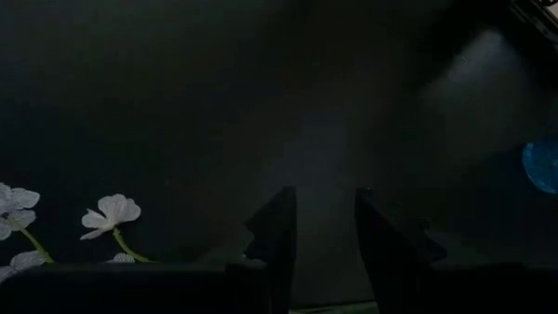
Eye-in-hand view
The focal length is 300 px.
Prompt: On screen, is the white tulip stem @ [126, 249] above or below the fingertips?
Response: Below

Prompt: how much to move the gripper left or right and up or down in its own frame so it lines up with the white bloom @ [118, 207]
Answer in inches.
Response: Left 5.3 in, down 2.0 in

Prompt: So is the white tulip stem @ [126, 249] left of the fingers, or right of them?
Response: Left

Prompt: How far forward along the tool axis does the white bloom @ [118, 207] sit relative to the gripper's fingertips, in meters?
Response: 0.082 m

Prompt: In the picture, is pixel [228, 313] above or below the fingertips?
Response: Below

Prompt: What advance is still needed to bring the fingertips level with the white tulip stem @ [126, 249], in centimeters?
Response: 7.0 cm

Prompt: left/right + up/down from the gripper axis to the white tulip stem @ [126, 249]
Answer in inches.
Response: Left 5.0 in, down 3.0 in

